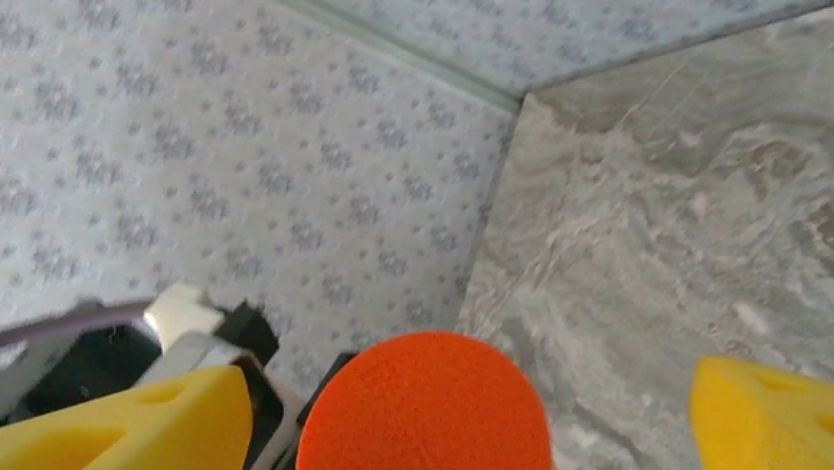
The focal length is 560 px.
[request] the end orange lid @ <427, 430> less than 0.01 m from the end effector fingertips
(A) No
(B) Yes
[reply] (A) No
